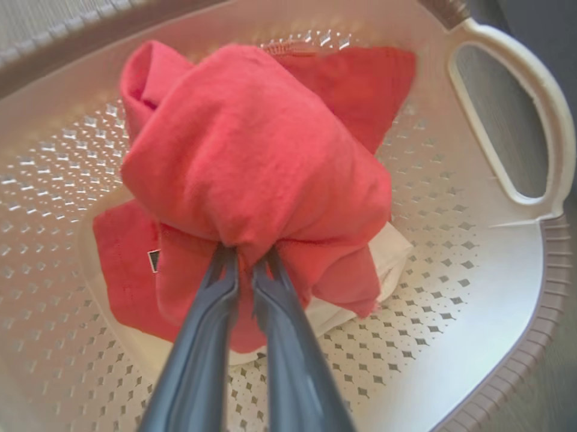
camera distance: the point at (401, 351) less than the point at (39, 396)? Reply YES or NO.
NO
the camera and the point at (35, 217) less than 10 cm apart? Reply YES or NO.
NO
What is the true 3D distance from the point at (61, 116) to the point at (39, 396)?
15.4 cm
Answer this for the image: the point at (118, 230) closer to the camera than the point at (61, 116)? Reply YES or NO.
NO
I'd like the distance from the camera to the point at (249, 411).
20.9 cm
From this vantage point, how far off is the point at (342, 19)?
16.0 cm
What is the direct line distance between the point at (35, 217) and the point at (342, 19)?
21.1 cm
Find the distance between the point at (249, 411) and the point at (118, 230).
16.8 cm
